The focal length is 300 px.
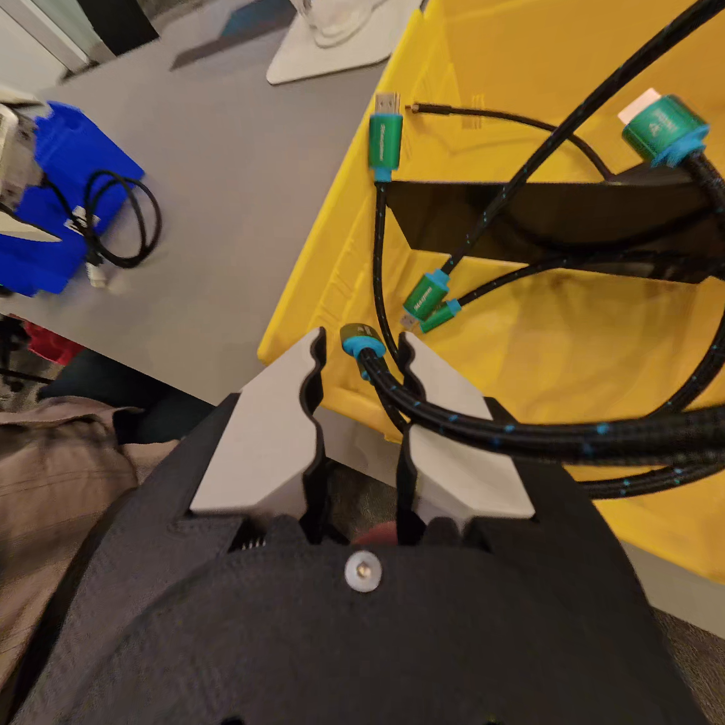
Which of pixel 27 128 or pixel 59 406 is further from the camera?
pixel 59 406

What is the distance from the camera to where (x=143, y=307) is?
16.29 inches

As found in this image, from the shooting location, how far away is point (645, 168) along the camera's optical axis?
0.190 meters

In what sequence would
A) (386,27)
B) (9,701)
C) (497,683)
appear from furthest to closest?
(386,27), (9,701), (497,683)

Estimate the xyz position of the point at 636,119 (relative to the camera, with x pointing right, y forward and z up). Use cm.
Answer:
(12.5, 13.9, 11.1)

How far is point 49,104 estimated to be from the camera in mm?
533

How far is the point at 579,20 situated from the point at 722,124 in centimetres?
11.4

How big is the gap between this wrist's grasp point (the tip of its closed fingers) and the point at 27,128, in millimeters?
439

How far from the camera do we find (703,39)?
0.178 m

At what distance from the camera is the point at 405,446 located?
76 mm

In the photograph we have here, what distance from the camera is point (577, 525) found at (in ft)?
0.198

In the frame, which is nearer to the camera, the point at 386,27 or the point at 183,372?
the point at 183,372

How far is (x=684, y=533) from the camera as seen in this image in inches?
4.68

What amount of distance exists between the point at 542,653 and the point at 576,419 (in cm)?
17.6

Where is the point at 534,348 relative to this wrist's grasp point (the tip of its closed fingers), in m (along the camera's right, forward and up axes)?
(0.115, 0.051, -0.005)

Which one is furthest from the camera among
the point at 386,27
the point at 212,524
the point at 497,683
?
the point at 386,27

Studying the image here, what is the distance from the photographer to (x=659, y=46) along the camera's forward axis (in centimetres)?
9.4

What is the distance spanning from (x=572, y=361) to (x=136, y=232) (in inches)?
23.98

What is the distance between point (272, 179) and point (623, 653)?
45.9cm

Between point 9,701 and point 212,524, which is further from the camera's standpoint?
point 9,701

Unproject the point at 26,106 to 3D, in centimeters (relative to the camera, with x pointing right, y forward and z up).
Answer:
(-33.6, 30.4, 25.6)

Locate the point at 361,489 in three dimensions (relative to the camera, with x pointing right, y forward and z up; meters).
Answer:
(-0.002, 0.913, -0.381)

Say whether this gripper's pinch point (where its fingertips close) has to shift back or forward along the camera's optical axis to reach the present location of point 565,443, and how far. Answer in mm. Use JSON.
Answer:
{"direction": "back", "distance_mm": 101}

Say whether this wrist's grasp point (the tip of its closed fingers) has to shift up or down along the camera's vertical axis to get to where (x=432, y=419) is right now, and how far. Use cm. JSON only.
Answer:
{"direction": "down", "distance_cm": 2.9}

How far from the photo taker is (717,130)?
19.7cm

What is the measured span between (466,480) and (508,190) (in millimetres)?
146

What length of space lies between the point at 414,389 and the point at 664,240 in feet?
0.554
